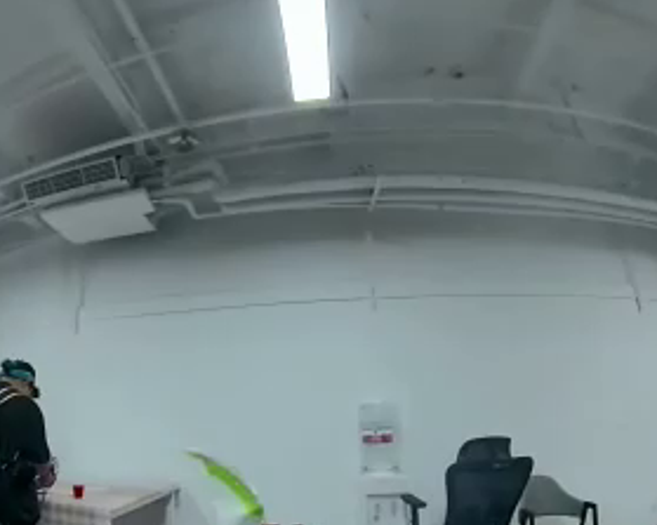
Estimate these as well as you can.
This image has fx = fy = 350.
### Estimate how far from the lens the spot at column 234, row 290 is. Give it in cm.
317.0cm

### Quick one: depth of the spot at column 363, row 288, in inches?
125.3in

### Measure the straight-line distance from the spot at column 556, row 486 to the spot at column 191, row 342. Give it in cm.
323.3cm

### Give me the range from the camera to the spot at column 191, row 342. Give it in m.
2.947m

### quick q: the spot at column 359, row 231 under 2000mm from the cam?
no

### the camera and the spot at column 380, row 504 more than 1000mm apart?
yes

